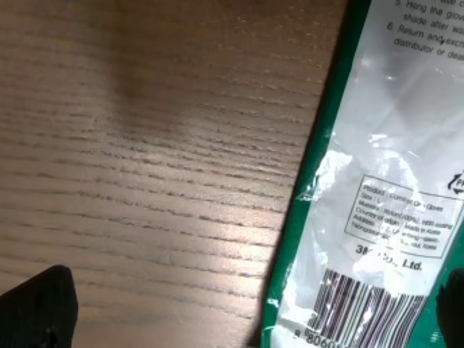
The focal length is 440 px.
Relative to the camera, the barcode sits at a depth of six inches.
